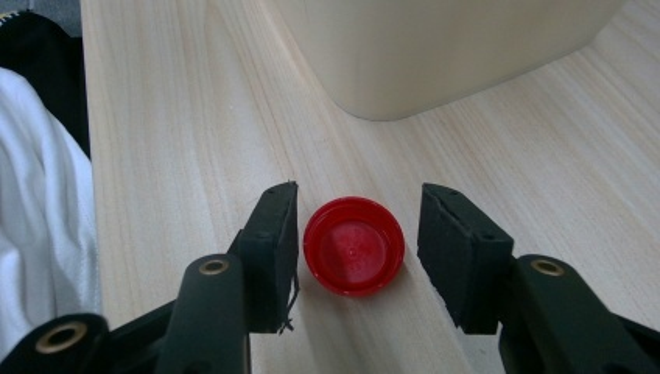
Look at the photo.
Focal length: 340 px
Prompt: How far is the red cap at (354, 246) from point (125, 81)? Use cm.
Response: About 13.4 cm.

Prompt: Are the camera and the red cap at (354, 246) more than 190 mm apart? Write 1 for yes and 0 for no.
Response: 0

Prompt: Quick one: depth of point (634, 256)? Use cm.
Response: About 11.6 cm.

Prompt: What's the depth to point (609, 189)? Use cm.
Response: About 12.6 cm.

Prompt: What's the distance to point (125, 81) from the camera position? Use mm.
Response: About 159 mm.

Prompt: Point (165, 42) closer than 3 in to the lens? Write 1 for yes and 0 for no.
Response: 0

